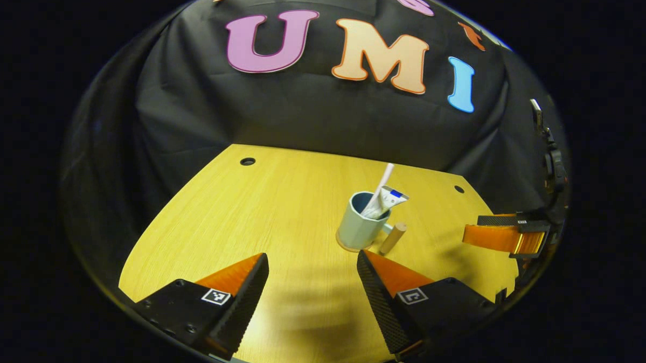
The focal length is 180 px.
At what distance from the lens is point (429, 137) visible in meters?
0.59

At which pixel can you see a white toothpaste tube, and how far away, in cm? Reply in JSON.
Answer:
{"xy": [392, 197], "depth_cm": 22.5}

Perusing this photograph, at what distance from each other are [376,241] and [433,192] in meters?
0.37

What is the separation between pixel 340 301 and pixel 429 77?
781 mm

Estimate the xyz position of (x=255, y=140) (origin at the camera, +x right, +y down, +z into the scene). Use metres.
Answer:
(-0.262, -0.183, 0.624)

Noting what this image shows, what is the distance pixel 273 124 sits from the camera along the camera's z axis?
579 millimetres

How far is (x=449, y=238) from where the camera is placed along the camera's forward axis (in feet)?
1.16

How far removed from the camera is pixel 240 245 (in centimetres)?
29.1

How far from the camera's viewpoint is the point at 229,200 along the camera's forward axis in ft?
1.27

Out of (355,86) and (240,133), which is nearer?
(355,86)

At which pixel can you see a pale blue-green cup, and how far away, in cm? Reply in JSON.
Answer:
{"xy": [358, 227], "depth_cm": 28.2}

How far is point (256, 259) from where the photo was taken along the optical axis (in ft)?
0.39

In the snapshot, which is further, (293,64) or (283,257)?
(293,64)

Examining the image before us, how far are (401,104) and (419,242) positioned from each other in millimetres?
508

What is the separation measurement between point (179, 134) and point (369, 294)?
0.78 m

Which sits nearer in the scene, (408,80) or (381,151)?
(408,80)

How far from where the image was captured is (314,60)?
41.8cm

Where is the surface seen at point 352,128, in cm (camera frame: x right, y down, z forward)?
(10.7, -21.6, 59.4)

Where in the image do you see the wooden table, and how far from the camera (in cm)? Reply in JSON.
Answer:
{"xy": [239, 217], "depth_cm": 35.0}

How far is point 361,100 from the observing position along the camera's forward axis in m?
0.52
